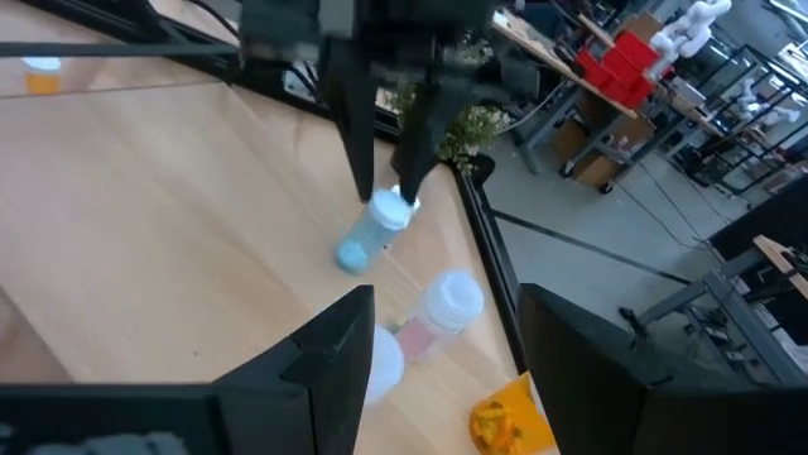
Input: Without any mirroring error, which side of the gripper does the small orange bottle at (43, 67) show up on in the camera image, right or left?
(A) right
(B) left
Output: B
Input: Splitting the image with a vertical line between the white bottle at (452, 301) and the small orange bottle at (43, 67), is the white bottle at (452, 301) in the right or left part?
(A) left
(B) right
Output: B
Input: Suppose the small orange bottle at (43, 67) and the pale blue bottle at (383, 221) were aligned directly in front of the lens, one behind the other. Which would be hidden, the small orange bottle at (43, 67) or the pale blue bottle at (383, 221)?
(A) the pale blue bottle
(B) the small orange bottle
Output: B
